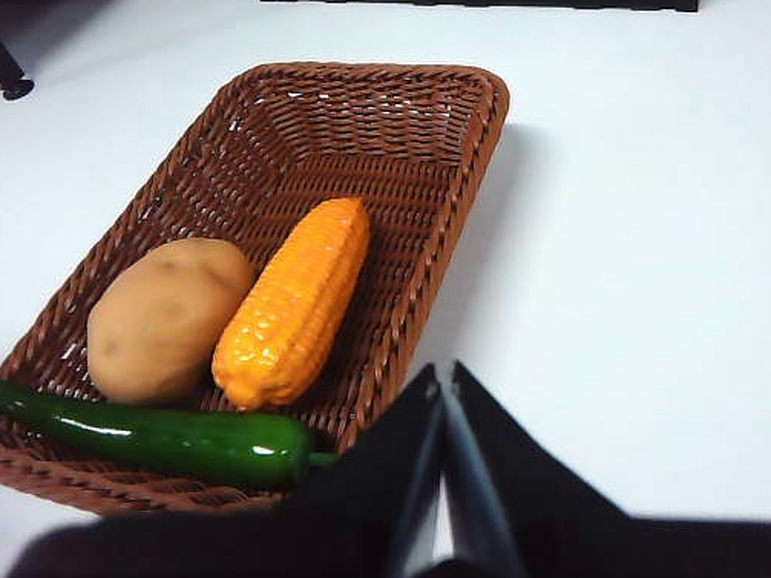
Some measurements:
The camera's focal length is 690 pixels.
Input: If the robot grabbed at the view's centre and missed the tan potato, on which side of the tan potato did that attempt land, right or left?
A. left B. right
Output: B. right
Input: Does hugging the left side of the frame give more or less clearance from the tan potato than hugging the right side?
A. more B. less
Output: B. less
